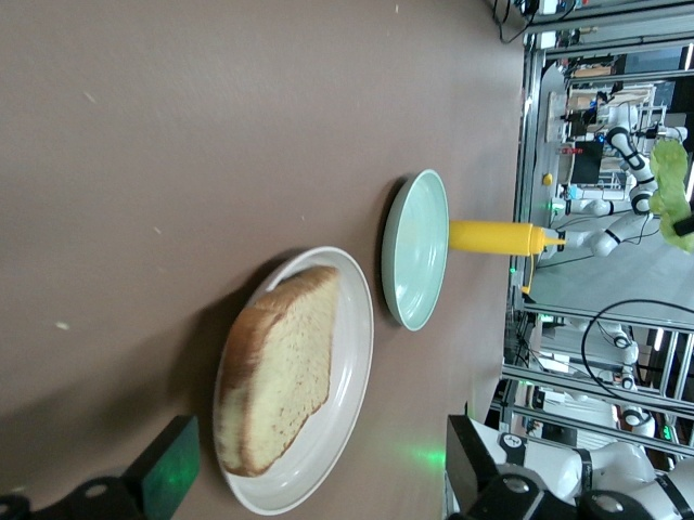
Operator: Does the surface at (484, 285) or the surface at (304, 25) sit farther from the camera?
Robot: The surface at (484, 285)
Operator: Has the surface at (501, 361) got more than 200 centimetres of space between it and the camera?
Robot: No
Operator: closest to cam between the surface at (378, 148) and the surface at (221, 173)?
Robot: The surface at (221, 173)
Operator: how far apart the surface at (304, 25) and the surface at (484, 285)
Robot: Approximately 90.9 centimetres
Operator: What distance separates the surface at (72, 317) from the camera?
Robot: Approximately 18.3 centimetres
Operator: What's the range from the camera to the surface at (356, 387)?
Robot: Approximately 41.1 centimetres
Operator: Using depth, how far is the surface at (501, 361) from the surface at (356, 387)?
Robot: Approximately 137.4 centimetres
